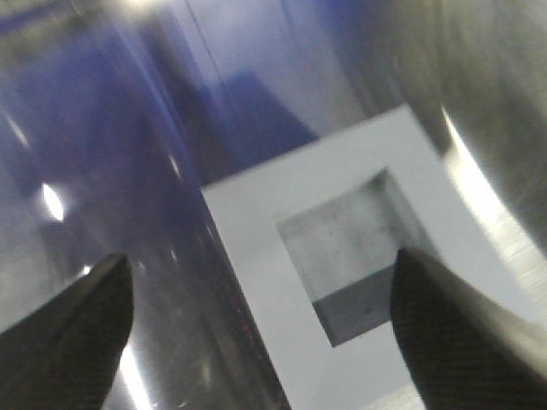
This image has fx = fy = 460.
approach-axis distance from fingertips to the block near (255, 243): 1.8 inches
